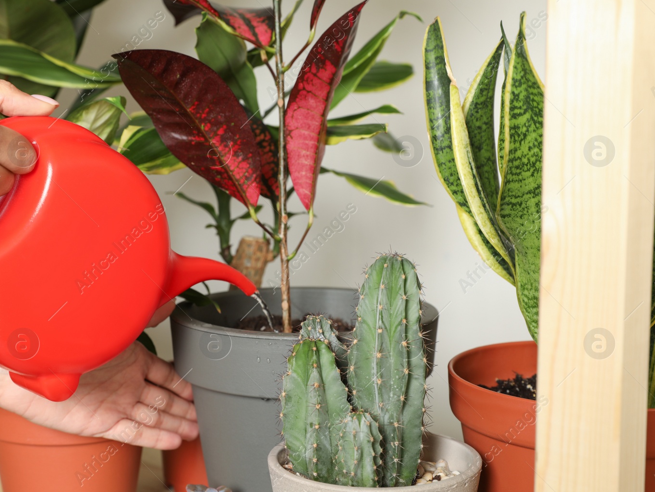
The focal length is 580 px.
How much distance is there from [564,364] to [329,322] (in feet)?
0.73

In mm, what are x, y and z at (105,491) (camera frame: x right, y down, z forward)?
(-246, 271, 639)

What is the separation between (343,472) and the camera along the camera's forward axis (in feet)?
1.54

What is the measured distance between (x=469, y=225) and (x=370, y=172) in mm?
490

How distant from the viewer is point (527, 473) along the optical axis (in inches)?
20.6

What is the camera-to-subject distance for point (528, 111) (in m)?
0.47

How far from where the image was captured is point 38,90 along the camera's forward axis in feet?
2.91

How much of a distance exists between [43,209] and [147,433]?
1.07ft

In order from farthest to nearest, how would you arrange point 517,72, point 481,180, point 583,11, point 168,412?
1. point 168,412
2. point 481,180
3. point 517,72
4. point 583,11

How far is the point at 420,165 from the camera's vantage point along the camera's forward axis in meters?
1.02

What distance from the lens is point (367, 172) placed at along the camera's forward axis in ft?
3.46

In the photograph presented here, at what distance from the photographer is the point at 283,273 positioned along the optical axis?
0.66m

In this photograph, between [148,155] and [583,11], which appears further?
[148,155]

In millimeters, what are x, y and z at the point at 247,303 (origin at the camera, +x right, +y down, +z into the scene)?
(-110, 78, 792)

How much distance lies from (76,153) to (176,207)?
613 mm

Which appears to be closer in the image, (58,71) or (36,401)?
(36,401)

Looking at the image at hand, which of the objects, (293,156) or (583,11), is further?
(293,156)

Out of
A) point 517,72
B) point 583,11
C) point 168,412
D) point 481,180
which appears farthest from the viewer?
point 168,412

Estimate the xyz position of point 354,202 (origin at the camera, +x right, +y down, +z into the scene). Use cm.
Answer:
(5, -8, 105)

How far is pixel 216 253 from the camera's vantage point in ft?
3.57

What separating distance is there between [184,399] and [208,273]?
0.22 metres

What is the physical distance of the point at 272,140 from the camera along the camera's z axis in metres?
0.72

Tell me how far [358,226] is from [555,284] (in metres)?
0.69
